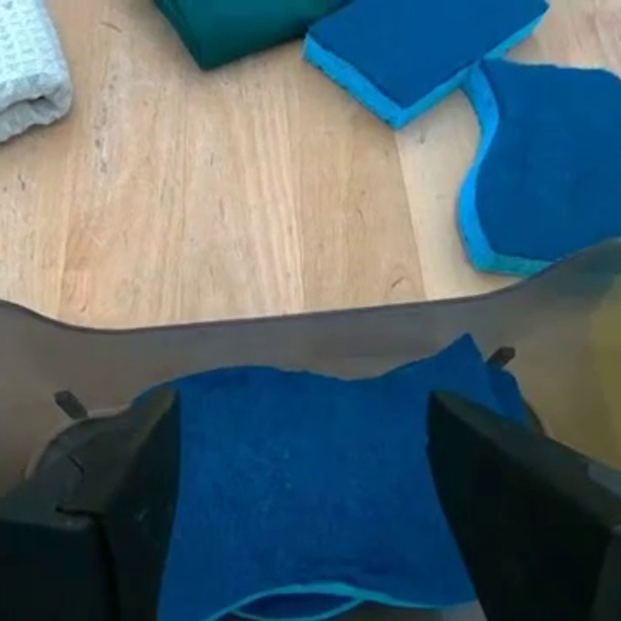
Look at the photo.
After a pan to centre the blue sponge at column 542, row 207 that goes twice as far as needed, on which side of centre does the blue sponge end up, right or left? left
To place a caption next to the blue sponge inside the gap between the blue sponge and the gripper, should it sit to the left or right of the blue sponge? left
